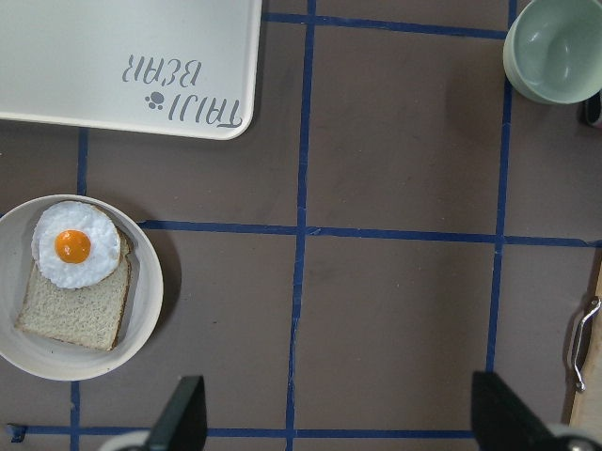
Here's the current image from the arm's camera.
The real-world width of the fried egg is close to 9.2 cm.
